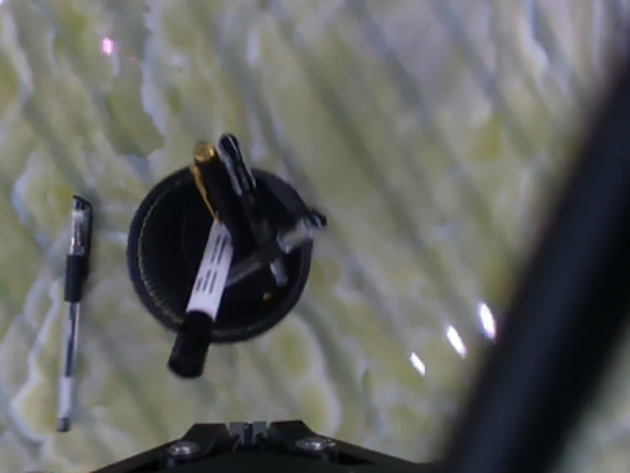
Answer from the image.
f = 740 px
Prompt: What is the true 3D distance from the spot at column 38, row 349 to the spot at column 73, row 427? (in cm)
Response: ~5.5 centimeters

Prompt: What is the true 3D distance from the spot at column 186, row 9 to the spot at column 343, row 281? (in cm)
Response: ~18.8 centimeters

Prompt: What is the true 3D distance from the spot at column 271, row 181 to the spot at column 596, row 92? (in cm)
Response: ~20.3 centimeters

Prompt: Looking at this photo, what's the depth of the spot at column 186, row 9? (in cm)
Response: ~43.8 centimeters

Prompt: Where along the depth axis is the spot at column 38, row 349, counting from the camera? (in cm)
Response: ~46.1 centimeters

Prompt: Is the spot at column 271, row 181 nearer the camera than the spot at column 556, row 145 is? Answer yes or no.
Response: Yes

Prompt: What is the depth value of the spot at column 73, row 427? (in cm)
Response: ~46.5 centimeters

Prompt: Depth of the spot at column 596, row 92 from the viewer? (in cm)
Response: ~43.6 centimeters

